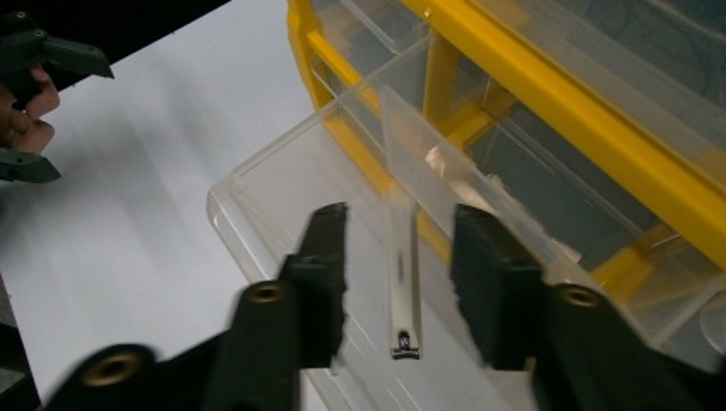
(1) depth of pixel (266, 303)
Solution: ~2.6 inches
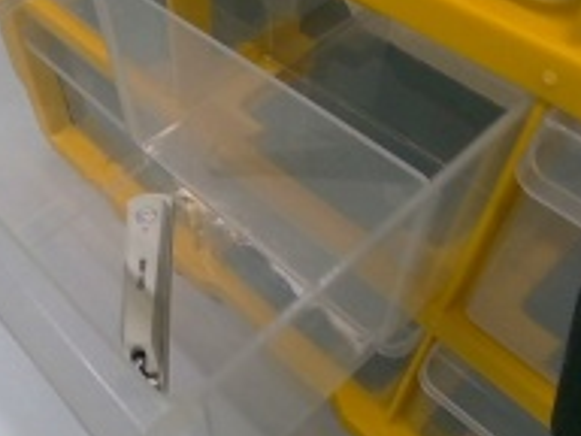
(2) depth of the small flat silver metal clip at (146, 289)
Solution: ~7.5 inches
